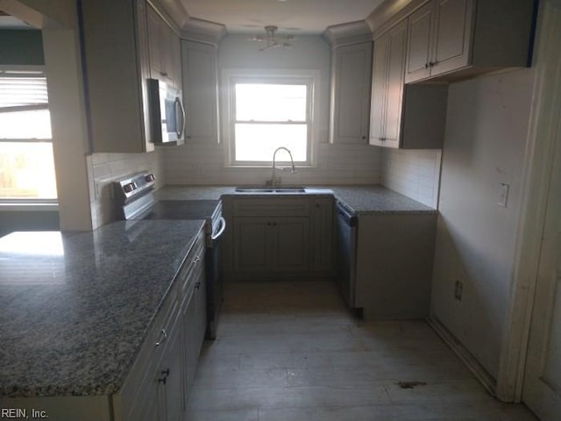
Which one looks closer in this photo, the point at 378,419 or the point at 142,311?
the point at 142,311

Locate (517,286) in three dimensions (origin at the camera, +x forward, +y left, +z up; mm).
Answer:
(1964, -1219, -390)

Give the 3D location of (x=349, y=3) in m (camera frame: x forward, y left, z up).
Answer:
(2.91, -0.52, 1.57)

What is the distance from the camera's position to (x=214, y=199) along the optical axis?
3.30m

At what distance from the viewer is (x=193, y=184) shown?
4070mm

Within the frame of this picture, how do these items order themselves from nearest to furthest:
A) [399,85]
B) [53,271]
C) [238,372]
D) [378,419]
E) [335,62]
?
[53,271] → [378,419] → [238,372] → [399,85] → [335,62]

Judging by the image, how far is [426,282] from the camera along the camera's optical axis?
294 centimetres

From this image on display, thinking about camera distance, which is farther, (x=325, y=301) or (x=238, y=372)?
(x=325, y=301)

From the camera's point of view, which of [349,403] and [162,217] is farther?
[162,217]

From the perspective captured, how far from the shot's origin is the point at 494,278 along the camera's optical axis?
2.16 m

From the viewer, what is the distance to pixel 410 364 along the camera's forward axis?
7.82ft

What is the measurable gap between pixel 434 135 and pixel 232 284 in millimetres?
2190

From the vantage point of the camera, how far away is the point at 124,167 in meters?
2.77

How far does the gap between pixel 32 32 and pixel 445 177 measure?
365 centimetres

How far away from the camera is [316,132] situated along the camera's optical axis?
4059 mm

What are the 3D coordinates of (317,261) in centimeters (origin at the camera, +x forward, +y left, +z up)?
(370, -36, -50)

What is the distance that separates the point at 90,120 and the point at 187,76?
1.51m

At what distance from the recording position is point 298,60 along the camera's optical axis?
391 centimetres

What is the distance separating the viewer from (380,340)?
2.66 metres

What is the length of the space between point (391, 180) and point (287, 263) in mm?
1340

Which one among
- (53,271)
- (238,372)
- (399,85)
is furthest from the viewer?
(399,85)

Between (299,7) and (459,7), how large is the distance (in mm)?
1333

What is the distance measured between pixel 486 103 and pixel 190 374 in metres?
2.21
